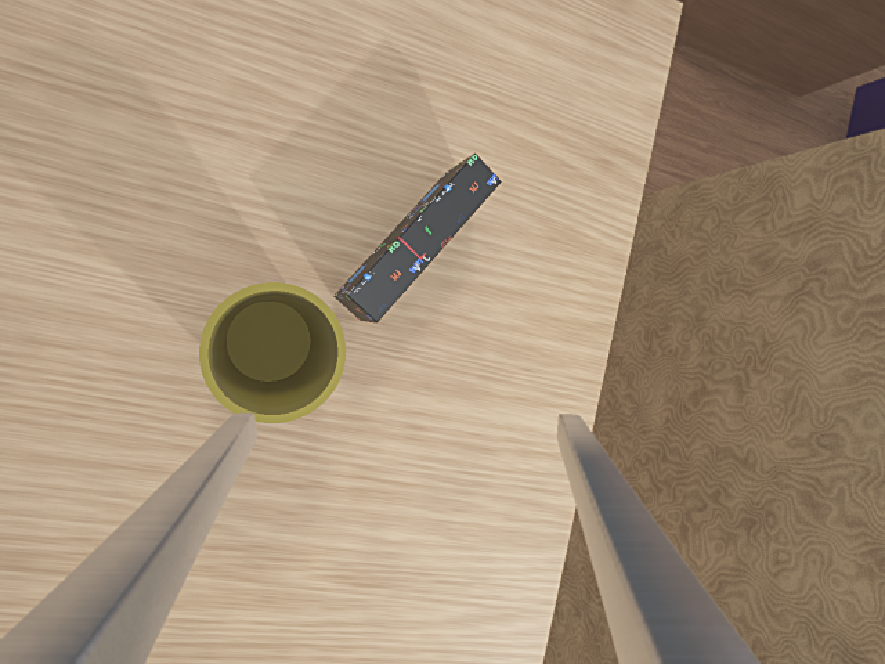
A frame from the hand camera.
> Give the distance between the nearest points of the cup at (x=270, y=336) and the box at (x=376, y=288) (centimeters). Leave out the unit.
1.5
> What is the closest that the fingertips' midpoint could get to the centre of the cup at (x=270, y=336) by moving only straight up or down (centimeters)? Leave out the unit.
2.4
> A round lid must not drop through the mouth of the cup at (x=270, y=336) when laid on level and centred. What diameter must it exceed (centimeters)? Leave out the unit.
5.7
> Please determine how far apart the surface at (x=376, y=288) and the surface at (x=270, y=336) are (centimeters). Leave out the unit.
7.8
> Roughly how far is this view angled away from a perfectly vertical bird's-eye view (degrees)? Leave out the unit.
18
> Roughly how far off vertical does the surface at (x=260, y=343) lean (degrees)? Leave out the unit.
90
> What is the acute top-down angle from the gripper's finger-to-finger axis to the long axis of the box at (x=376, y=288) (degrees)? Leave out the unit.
48
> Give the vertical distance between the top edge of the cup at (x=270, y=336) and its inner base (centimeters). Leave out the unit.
8.4
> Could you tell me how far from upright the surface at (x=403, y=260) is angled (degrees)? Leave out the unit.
90
